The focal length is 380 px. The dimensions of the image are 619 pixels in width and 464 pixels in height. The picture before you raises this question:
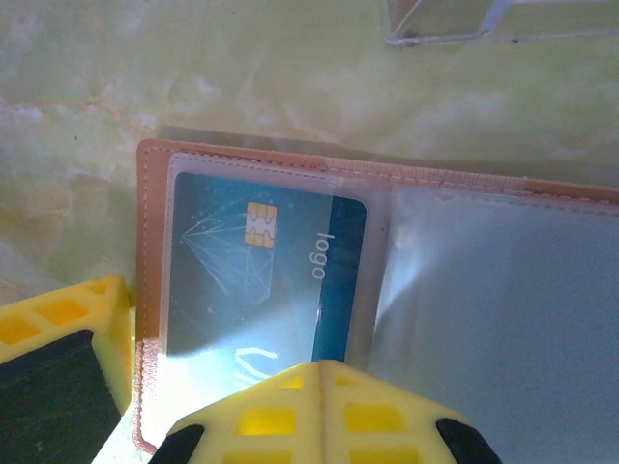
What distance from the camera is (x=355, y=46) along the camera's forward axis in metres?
0.09

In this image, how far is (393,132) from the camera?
88 mm

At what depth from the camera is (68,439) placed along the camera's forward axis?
92 millimetres

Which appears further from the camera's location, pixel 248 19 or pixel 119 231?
pixel 119 231

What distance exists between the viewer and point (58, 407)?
0.09 m

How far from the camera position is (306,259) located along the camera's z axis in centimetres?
9.1

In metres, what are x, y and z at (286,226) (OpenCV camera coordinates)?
(-0.006, -0.001, 0.092)

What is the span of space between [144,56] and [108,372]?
9.4 centimetres

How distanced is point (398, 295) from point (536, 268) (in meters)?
0.03

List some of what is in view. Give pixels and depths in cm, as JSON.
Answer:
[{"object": "blue credit card", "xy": [261, 266], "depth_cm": 9.6}, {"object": "tan-brown card holder", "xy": [147, 242], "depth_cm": 11.6}]

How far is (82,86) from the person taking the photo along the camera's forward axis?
129mm

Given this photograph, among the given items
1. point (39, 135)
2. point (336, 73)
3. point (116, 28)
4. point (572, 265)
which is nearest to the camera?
point (572, 265)

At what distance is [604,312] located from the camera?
7.0 cm

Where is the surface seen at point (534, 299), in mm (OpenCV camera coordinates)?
(44, 13, 74)

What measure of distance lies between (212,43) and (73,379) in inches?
3.72

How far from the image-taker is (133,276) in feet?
0.42

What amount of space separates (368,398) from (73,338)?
7.0cm

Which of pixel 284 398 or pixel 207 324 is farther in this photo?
pixel 207 324
